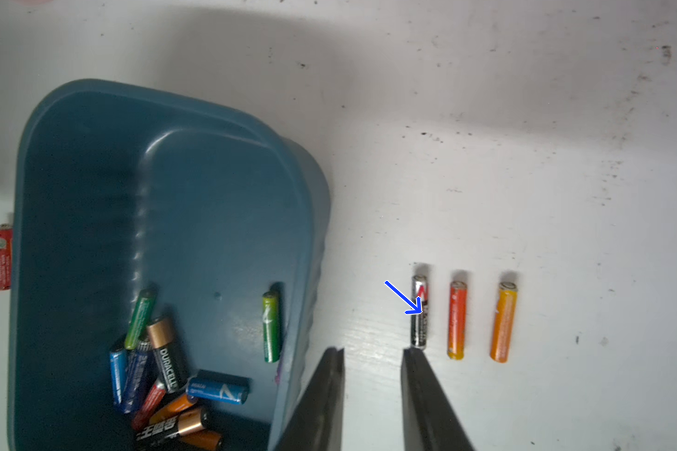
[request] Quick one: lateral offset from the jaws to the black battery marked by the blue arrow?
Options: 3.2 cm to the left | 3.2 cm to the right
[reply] 3.2 cm to the right
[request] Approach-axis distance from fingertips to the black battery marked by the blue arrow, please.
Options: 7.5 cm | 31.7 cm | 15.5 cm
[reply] 7.5 cm
